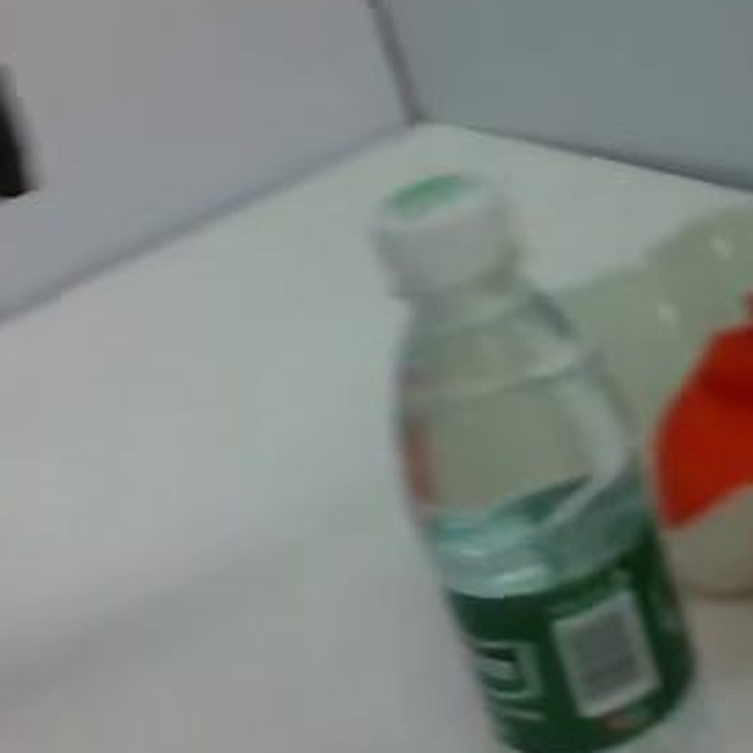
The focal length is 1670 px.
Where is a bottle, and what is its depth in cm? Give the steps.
Position in the image: (527, 485)
Opposite edges: (426, 535), (638, 464)
Apparent size = √((638 - 426)² + (535 - 464)²) = 224 px
Physical size ≈ 5.6 cm
Distance = focal length · physical size / apparent size = 1670 · 5.6 / 224 = 41.8 cm
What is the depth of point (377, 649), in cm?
55.4
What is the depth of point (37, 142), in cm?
92.1
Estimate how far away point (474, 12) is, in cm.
93.5
